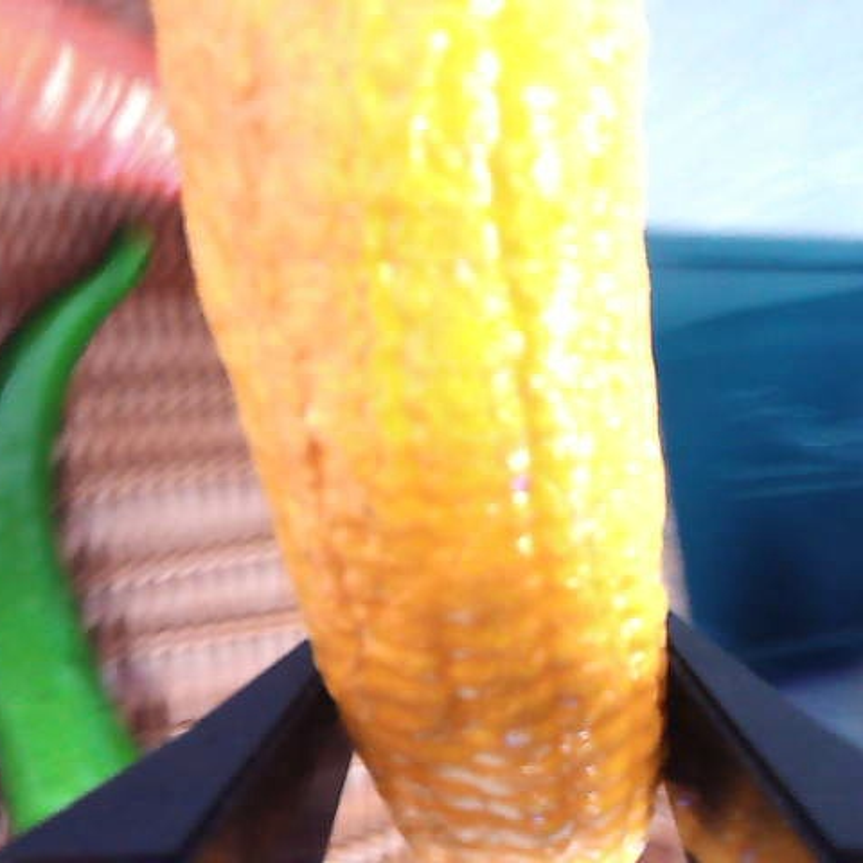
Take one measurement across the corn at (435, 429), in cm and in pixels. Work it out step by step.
True size ≈ 4.3 cm
Edge pixels: (247, 437), (657, 420)
Apparent size = √((657 − 247)² + (437 − 420)²) = 410 px
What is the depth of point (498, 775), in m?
0.088
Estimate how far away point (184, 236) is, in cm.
22.6
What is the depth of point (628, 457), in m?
0.084
